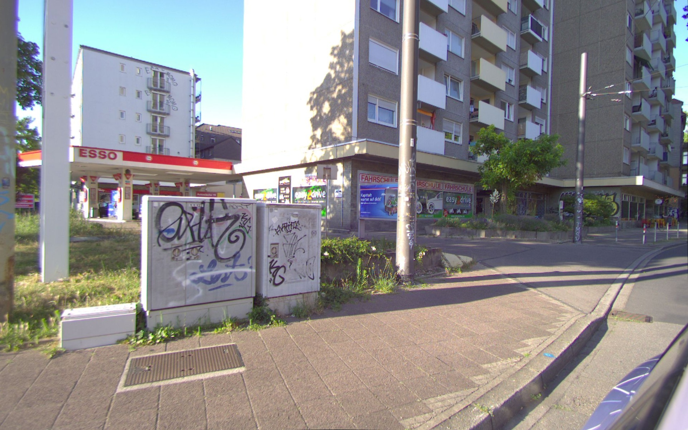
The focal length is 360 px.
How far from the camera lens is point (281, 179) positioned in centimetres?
2235

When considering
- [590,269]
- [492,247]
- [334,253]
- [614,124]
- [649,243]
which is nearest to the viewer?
[334,253]

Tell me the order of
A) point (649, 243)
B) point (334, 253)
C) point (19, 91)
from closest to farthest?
1. point (19, 91)
2. point (334, 253)
3. point (649, 243)

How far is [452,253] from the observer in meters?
9.18

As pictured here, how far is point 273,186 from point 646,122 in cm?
3628

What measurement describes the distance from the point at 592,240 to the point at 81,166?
3122cm

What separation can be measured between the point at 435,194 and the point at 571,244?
8.70m

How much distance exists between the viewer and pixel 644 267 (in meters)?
10.0

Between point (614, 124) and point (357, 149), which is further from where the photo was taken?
point (614, 124)

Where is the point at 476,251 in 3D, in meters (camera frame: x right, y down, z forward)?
(4.09, 1.17, 10.66)

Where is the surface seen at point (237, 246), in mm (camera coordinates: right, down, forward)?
(-1167, 389, 4074)

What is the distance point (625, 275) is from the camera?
862 cm

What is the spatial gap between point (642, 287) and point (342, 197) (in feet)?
40.1

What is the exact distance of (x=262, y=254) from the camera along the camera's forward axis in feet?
14.4

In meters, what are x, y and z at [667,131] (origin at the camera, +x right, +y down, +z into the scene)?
(37.94, -8.82, 41.21)

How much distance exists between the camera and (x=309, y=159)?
19253 millimetres

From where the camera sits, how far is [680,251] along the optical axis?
46.0 ft

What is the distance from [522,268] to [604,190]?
28.7 meters

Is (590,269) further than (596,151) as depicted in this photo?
No

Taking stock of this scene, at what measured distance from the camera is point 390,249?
6.99 metres

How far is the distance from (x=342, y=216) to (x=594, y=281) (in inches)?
453

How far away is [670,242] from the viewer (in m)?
16.7

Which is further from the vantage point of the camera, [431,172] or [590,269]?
[431,172]
